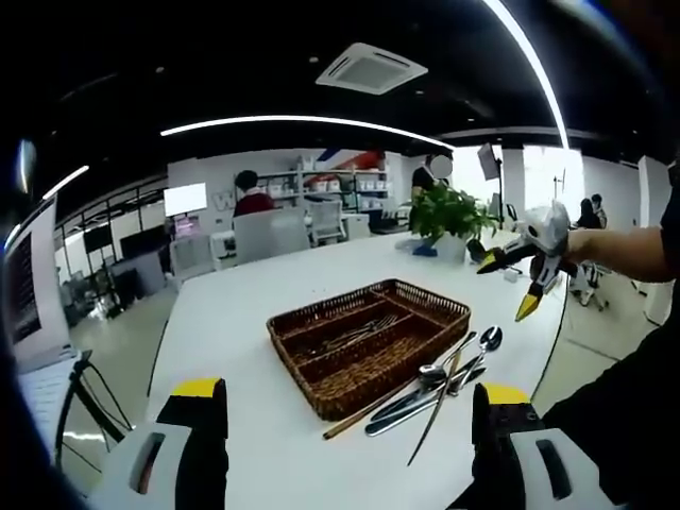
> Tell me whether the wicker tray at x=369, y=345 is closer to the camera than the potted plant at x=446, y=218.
yes
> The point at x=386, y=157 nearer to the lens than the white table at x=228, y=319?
no
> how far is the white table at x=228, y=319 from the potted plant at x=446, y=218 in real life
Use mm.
Estimated: 811 mm.
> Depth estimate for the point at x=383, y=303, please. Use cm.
The camera is 49.3 cm from the point at x=383, y=303.
